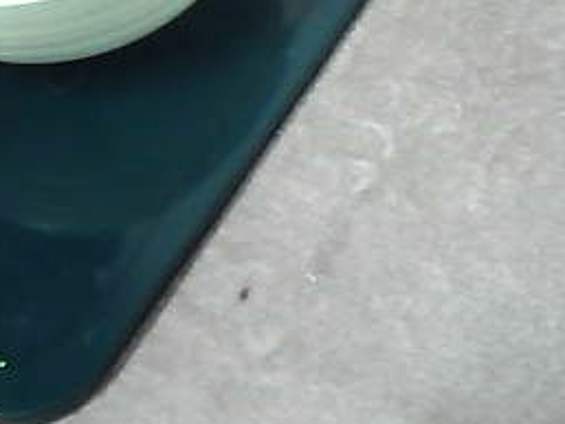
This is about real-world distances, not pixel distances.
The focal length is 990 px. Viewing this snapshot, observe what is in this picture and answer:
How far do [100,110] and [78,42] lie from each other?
0.120 feet

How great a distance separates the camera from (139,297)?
0.814 feet

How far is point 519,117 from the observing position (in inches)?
10.91

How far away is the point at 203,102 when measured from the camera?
279 millimetres

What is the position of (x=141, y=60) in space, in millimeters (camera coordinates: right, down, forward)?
(-41, -44, 287)

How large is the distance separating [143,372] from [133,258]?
1.20 inches

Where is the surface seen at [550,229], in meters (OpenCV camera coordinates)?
(0.068, 0.005, 0.262)

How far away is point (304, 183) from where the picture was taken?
270 mm

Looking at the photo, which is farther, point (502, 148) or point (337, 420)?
point (502, 148)

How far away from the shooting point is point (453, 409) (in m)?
0.241

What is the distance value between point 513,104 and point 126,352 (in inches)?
4.88

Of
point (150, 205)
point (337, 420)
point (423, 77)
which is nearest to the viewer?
point (337, 420)

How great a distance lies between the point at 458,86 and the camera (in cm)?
28.2

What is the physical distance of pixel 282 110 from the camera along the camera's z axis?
276mm

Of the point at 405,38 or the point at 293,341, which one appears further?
the point at 405,38

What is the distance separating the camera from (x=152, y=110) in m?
0.278

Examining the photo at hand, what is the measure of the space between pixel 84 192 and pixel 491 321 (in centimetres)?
11.1

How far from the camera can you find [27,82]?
28.5cm

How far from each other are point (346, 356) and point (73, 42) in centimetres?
10.3

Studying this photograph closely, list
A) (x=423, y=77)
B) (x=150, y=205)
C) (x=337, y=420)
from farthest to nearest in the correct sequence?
(x=423, y=77) > (x=150, y=205) > (x=337, y=420)

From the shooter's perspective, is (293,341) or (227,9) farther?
(227,9)

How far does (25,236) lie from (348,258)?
0.086 meters

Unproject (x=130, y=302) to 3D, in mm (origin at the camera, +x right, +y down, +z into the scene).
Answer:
(-38, 23, 248)
